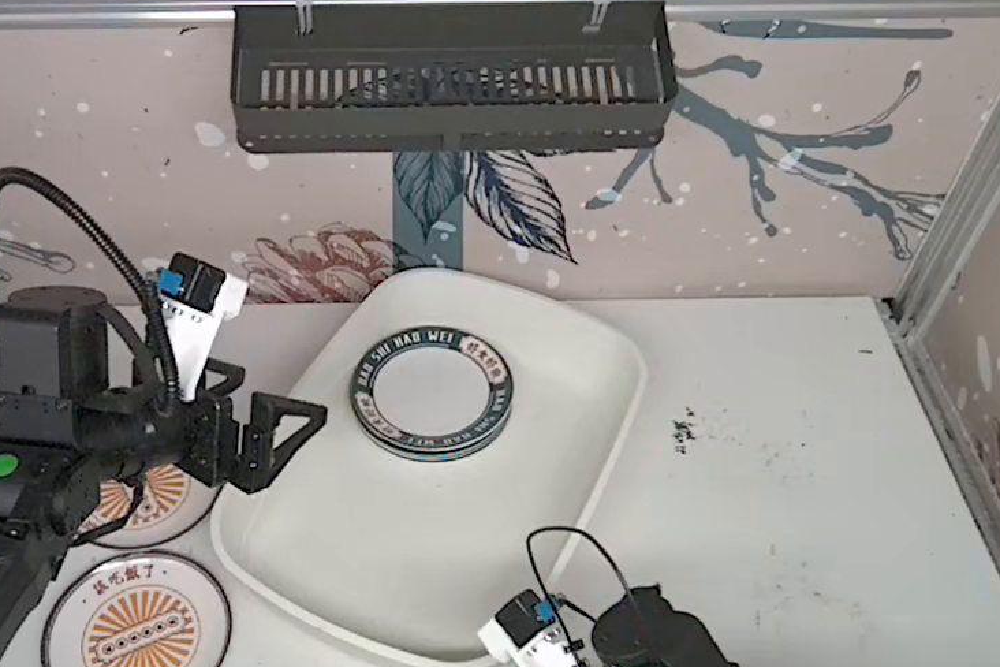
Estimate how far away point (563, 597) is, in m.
0.71
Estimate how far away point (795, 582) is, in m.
1.00
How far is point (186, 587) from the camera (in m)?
0.99
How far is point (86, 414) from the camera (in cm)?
62.4
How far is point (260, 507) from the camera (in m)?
1.02
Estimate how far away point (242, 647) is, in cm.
95.4
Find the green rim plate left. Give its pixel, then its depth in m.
(421, 394), 1.122 m
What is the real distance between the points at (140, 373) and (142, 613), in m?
0.35
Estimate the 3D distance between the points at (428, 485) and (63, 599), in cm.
38.7
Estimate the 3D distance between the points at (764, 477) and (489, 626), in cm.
50.0
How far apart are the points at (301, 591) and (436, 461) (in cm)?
20.3
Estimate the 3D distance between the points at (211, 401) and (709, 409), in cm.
68.4
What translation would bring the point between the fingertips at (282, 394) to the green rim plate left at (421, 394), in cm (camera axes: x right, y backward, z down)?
11.9, -36.6, -0.2
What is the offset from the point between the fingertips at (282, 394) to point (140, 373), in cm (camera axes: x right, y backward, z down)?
-9.6, 4.8, -1.4
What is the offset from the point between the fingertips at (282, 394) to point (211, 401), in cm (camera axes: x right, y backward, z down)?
-3.5, 10.5, 0.5
